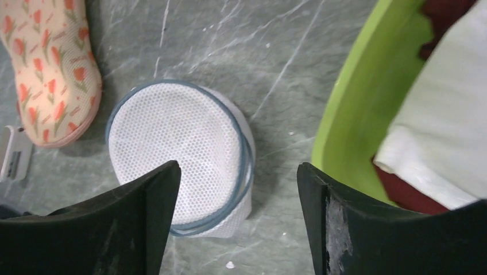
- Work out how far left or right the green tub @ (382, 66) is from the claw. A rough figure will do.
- right by 133 millimetres
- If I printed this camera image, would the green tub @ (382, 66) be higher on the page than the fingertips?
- yes
